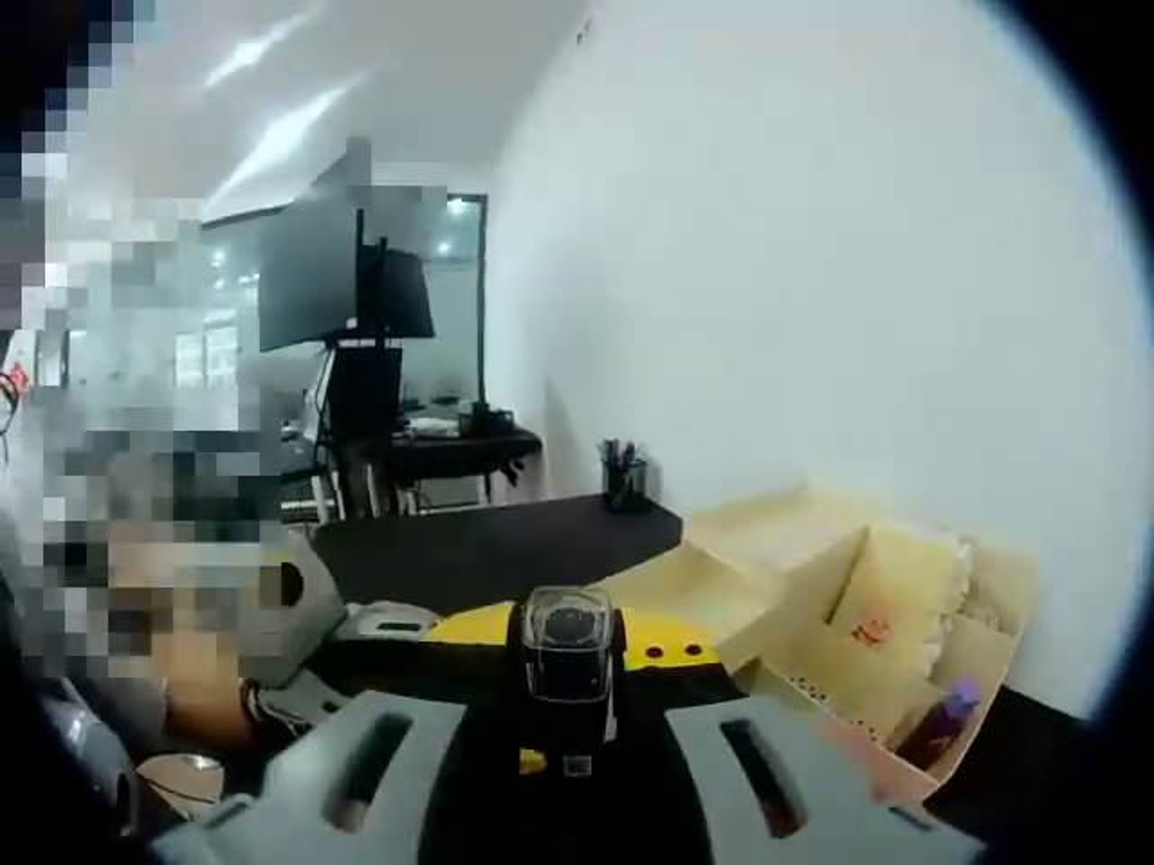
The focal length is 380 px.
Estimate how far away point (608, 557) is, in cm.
56.2
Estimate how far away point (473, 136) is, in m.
1.710
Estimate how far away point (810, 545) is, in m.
0.273
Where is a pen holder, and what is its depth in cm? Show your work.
Location: (622, 482)
Opposite edges: (602, 487), (645, 485)
Size in pixels = √((645 - 602)² + (487 - 485)²) = 43 px
True size ≈ 9.0 cm
Depth = focal length × true size / size in pixels = 380 × 9.0 / 43 = 79.5 cm
